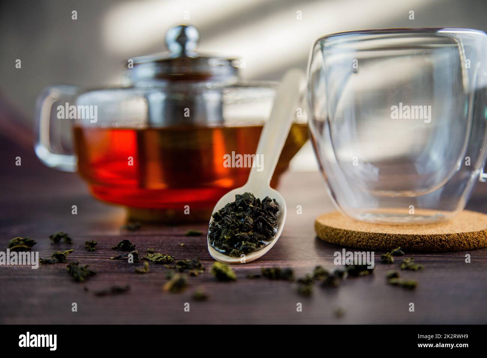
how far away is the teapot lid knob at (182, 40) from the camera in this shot About 51.1 centimeters
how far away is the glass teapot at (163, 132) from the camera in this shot About 48.6 centimeters
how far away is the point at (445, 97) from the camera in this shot About 44.1 centimeters
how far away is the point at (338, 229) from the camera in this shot About 44.8 centimeters
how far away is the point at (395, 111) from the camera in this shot About 44.0 centimeters
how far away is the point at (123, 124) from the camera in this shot About 50.9 centimeters
